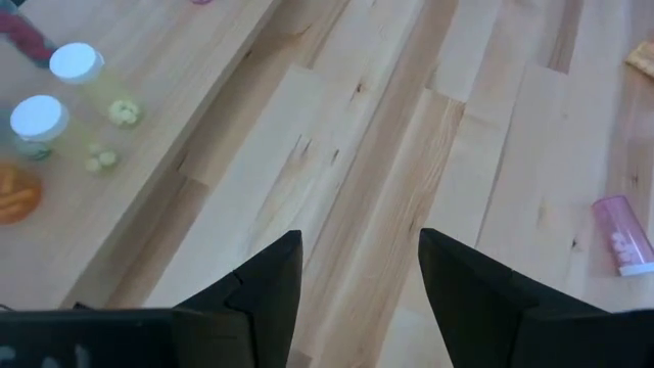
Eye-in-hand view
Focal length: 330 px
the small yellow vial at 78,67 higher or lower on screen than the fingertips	higher
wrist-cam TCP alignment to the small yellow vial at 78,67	6.3 inches to the left, 2.2 inches up
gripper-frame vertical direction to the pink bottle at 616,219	down
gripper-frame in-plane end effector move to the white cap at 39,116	6.8 inches to the left, 1.2 inches up
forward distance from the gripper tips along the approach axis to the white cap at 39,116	3.4 inches
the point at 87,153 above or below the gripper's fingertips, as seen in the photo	above
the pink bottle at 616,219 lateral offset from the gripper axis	9.2 inches to the right
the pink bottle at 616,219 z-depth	11.1 inches
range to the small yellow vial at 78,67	7.7 inches
